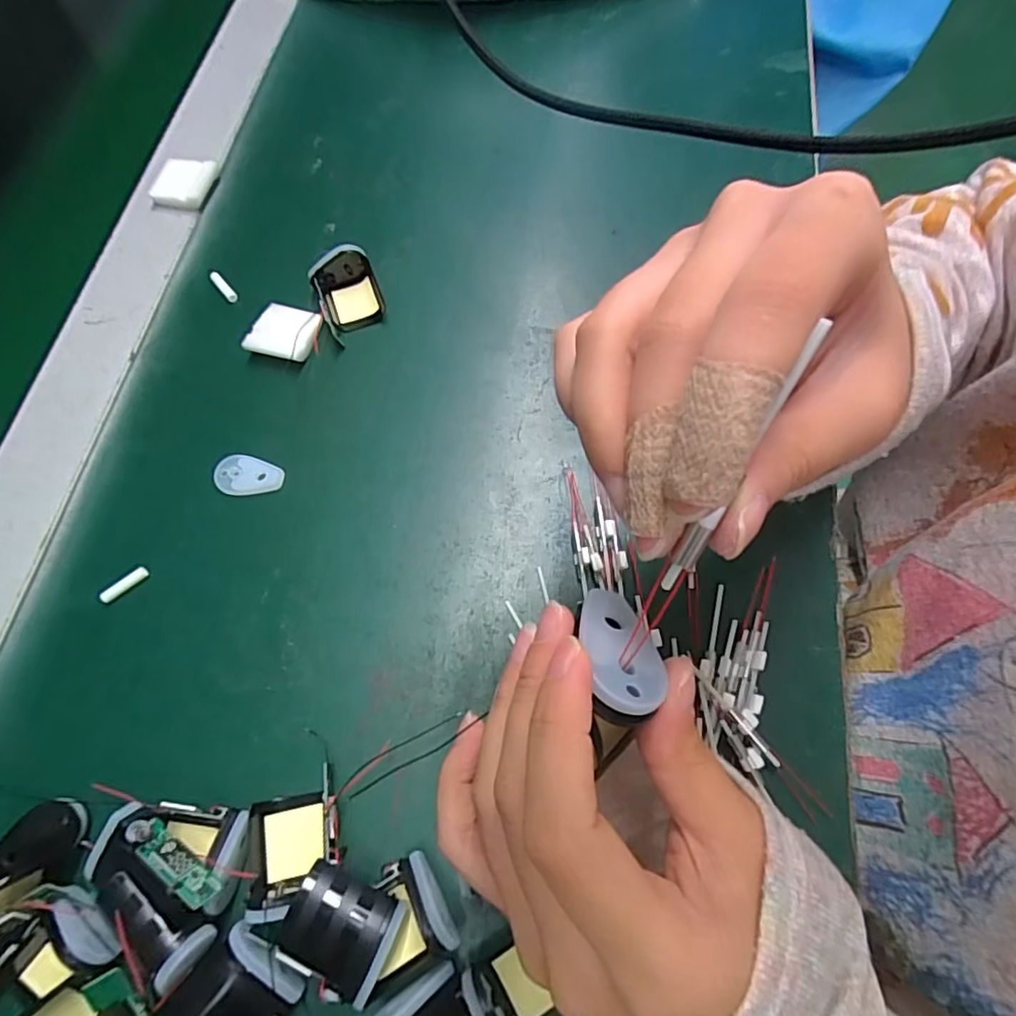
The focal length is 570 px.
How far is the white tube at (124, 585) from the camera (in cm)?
28.0
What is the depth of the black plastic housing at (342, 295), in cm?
33.4
